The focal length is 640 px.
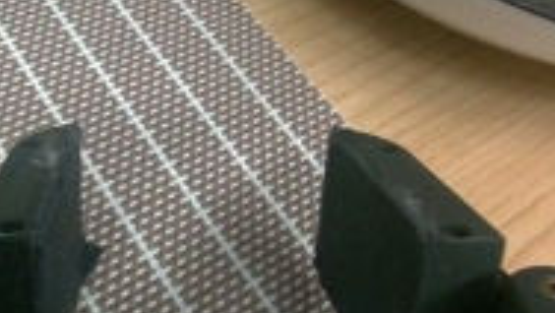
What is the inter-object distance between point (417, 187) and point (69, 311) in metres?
0.05

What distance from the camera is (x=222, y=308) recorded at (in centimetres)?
10.7

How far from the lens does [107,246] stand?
0.349 ft

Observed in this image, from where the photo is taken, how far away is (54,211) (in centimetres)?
7.3

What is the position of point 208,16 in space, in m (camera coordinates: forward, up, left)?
(0.140, 0.031, 0.015)

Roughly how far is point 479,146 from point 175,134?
6.4cm

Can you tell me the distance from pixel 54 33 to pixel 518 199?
9.9cm

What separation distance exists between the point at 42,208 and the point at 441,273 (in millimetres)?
44

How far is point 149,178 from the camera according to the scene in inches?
4.54

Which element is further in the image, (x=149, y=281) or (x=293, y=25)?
(x=293, y=25)

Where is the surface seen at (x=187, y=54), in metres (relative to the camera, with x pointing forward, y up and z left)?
(0.133, 0.021, 0.019)

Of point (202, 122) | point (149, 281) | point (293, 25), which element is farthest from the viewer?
point (293, 25)

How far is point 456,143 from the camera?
0.14m

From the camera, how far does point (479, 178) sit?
0.455 feet

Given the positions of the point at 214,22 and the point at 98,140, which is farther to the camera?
the point at 214,22

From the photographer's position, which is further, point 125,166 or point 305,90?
point 305,90

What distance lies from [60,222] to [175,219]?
3.7 cm

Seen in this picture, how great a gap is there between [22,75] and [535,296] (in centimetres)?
9.4

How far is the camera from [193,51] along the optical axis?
134 mm

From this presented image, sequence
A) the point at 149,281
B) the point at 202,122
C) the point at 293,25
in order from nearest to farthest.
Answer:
the point at 149,281, the point at 202,122, the point at 293,25

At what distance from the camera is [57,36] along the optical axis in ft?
0.41

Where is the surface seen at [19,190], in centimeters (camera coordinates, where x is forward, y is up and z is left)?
(7.2, -0.4, 3.1)

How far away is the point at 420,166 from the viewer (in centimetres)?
8.8
